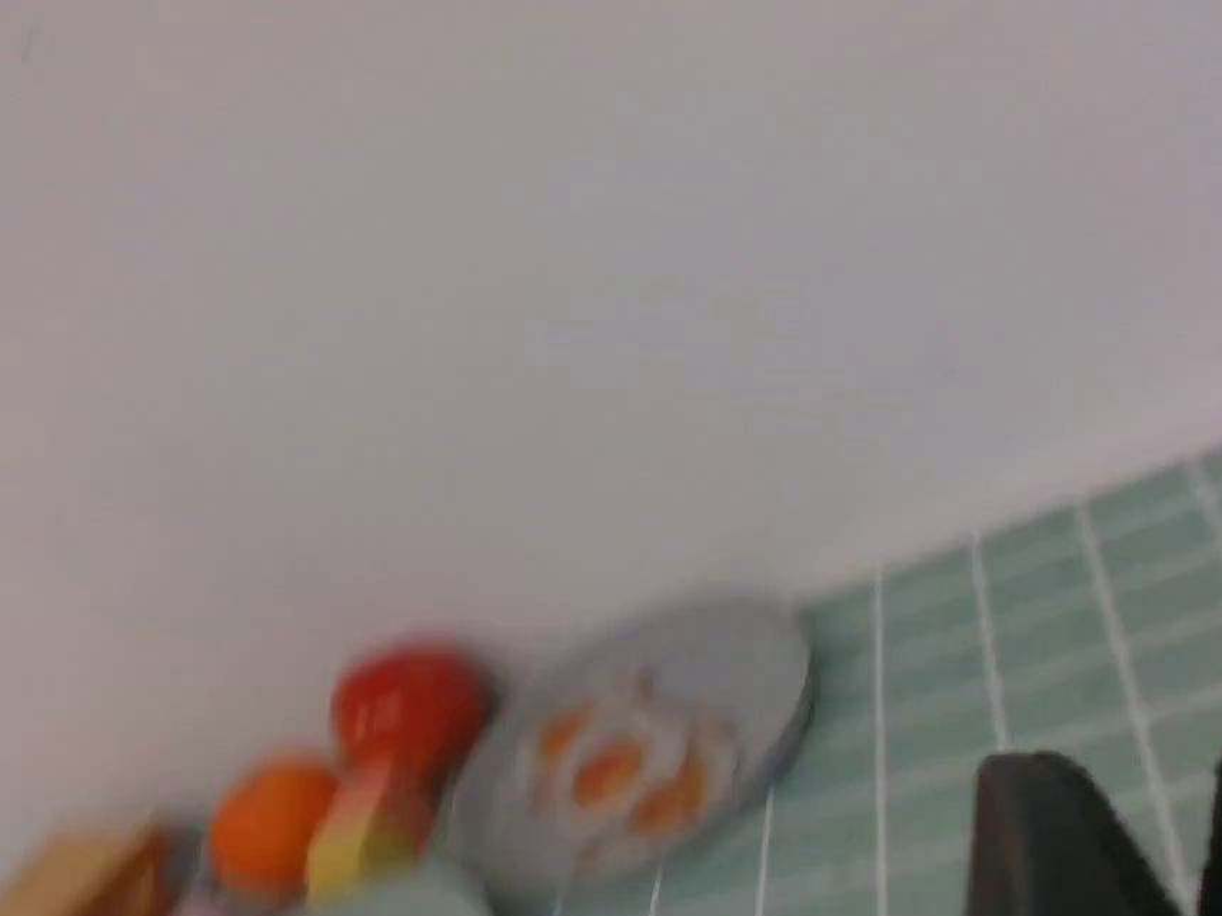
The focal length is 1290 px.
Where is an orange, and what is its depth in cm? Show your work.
Location: (272, 812)
Edge pixels: (245, 891), (290, 758)
Size in pixels = sqrt((290 - 245)^2 + (891 - 758)^2) = 140 px
Real size ≈ 6.7 cm
Distance from the camera = focal length * real size / size in pixels = 1290 * 6.7 / 140 = 61.7 cm
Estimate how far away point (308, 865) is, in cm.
61.5
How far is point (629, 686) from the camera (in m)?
0.65
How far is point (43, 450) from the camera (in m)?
0.66
